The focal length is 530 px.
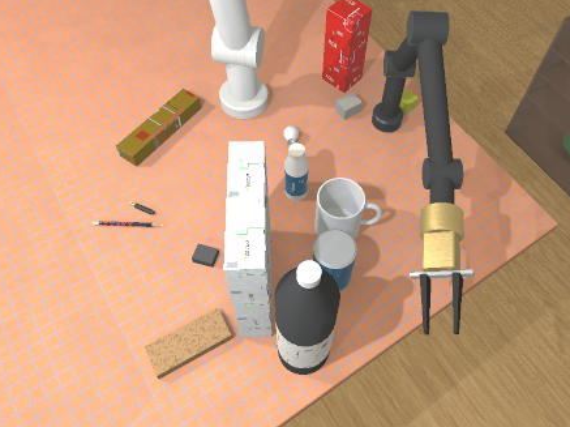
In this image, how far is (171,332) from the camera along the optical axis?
3.024ft

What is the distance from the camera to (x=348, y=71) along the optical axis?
1160mm

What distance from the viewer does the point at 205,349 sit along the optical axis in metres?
0.91

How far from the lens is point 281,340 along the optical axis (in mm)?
801

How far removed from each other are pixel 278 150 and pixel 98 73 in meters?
0.46

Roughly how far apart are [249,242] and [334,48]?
0.60m

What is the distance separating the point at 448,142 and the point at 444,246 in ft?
0.56

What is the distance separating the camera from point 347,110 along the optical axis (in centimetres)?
115.1

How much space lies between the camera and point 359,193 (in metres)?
0.97

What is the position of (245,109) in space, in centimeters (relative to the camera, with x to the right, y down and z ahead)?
(-8.3, -22.5, 114.9)

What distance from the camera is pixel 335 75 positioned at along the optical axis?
1.19 m

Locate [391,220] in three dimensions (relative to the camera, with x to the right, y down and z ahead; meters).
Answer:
(0.213, 0.013, 1.044)

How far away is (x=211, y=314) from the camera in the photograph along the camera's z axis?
93.5 centimetres

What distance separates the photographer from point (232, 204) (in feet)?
2.43

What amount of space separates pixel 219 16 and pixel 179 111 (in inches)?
10.69

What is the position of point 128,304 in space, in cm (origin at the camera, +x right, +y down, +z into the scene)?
(-26.5, 15.5, 96.9)

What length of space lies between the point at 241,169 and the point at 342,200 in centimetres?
31.4
